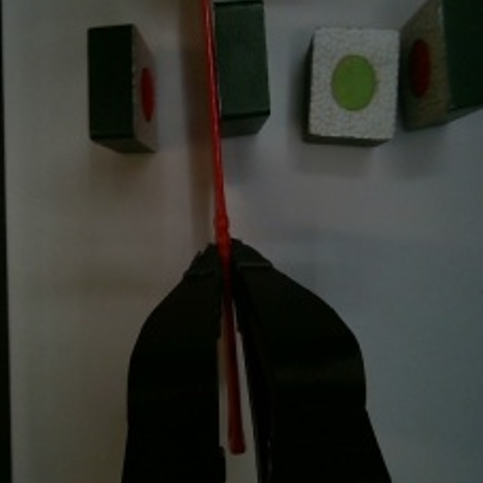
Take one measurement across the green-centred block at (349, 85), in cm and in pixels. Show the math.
Actual span ≈ 3.4 cm
Edges: (310, 84), (397, 88)
Apparent span = √((397 - 310)² + (88 - 84)²) = 87 px
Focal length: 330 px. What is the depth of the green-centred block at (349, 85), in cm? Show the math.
Distance = focal length × actual span / apparent span = 330 × 3.4 / 87 = 12.9 cm
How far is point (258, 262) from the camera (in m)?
0.11
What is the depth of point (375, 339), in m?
0.15
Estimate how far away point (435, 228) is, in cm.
14.4
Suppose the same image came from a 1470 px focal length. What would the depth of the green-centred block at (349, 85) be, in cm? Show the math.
Distance = focal length × actual span / apparent span = 1470 × 3.4 / 87 = 57.4 cm
